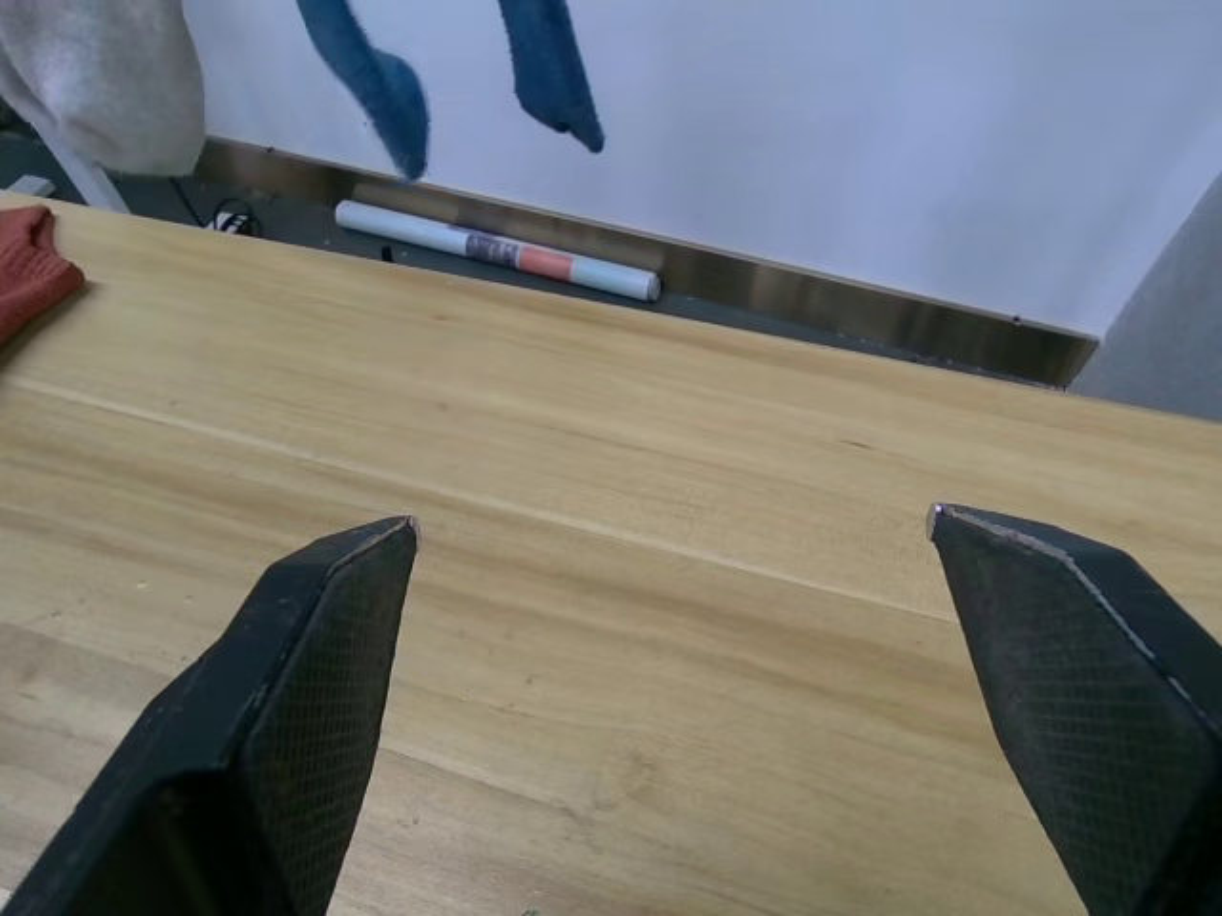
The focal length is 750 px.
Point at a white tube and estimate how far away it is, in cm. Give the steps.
Pixel: (531, 258)
Edges: (337, 211), (658, 289)
Span in the image = sqrt((658 - 337)^2 + (289 - 211)^2) = 330 px
Real span: about 57.5 cm
Distance from the camera = focal length * real span / span in the image = 750 * 57.5 / 330 = 130.7 cm
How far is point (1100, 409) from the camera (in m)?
0.26
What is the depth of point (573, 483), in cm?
25.5
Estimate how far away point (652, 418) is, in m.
0.27
